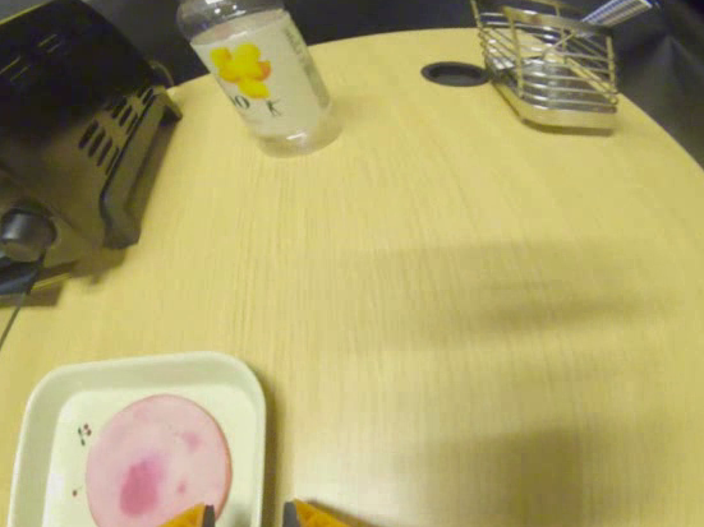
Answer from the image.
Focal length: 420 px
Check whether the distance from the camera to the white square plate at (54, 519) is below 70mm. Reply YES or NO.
NO
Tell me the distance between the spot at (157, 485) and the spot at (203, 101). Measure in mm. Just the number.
386
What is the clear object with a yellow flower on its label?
It is a clear bottle.
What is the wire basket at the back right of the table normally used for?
Holding utensils or other small items
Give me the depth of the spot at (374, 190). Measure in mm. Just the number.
233
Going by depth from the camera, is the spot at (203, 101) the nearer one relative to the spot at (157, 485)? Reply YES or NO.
NO
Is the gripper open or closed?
The gripper is open, with a gap between its orange-tipped fingers.
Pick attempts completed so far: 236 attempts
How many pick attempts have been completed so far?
236 attempts
